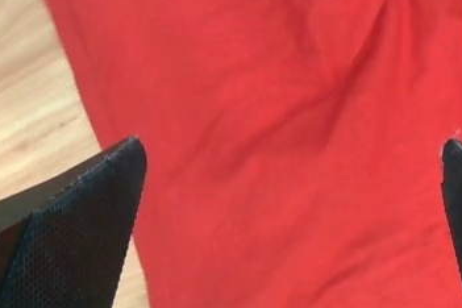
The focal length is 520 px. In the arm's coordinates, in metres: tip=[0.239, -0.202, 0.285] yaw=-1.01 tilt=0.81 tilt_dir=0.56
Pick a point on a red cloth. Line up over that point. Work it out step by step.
Red cloth: pixel (294, 71)
Spot straight below the gripper: (294, 90)
Error right in the picture ≈ -0.001 m
Error up in the picture ≈ 0.015 m
Picture right, in the arm's axes = (cos(yaw), sin(yaw)) = (cos(-1.01), sin(-1.01)) = (0.532, -0.847)
Picture up, in the arm's axes = (-sin(yaw), cos(yaw)) = (0.847, 0.532)
Move = error right * picture right + error up * picture up = -0.001 * (0.532, -0.847) + 0.015 * (0.847, 0.532) = (0.012, 0.009) m
Goal = tip + move = (0.239, -0.202) + (0.012, 0.009) = (0.251, -0.193) m
Length of the move = sqrt(0.012^2 + 0.009^2) = 0.015 m
Lined up before the move (within 0.02 m)? 0.015 < 0.02, so yes
